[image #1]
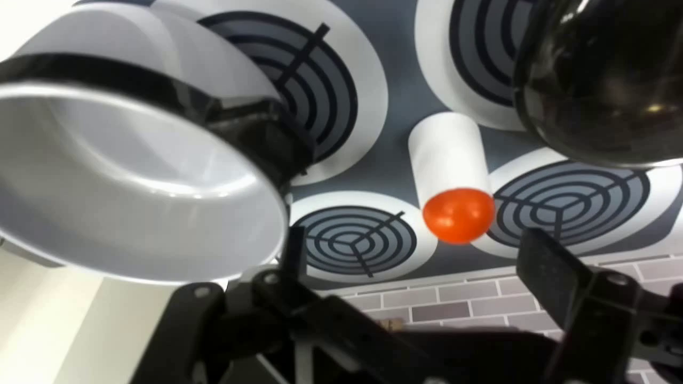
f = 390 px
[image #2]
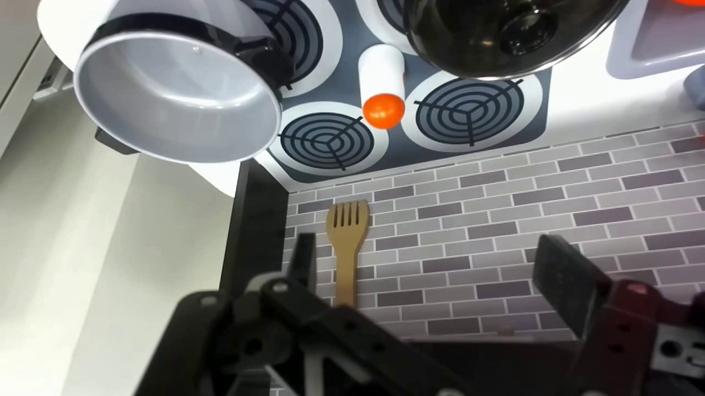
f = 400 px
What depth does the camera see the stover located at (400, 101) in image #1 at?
It's about 18.1 centimeters away.
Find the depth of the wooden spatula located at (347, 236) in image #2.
41.3 centimeters or so.
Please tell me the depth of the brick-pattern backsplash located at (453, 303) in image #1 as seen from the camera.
29.7 centimeters, roughly.
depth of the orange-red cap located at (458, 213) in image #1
It's roughly 15.9 centimeters from the lens.
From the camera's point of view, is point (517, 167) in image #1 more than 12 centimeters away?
Yes.
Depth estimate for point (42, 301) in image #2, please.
Around 53.7 centimeters.
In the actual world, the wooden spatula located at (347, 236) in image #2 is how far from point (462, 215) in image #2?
My estimate is 11.6 centimeters.
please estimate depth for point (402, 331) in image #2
I'd say 35.8 centimeters.
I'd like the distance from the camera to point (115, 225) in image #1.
Around 19.7 centimeters.
